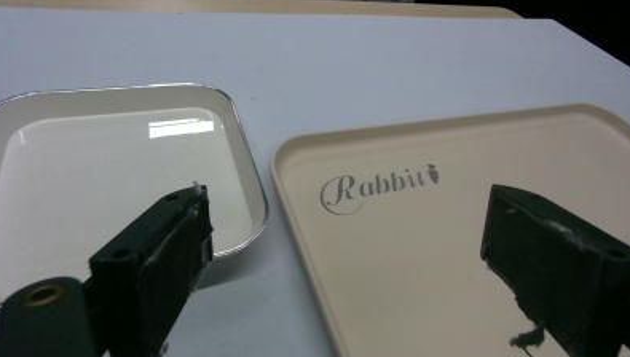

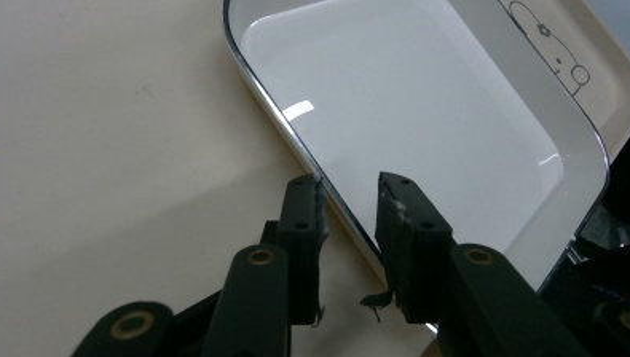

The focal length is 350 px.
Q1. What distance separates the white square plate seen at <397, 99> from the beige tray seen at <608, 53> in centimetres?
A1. 17.9cm

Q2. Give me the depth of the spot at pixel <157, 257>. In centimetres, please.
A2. 10.1cm

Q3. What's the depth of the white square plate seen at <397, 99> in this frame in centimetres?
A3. 15.9cm

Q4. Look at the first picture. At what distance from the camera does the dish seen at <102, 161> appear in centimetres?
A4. 22.1cm

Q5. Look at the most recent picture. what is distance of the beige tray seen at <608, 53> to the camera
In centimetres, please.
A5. 22.7cm

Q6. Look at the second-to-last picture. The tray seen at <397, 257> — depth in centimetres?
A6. 21.2cm

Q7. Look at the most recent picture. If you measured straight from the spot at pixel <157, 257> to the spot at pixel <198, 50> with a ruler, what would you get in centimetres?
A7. 7.6cm

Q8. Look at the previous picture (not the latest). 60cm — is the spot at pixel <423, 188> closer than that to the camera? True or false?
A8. true

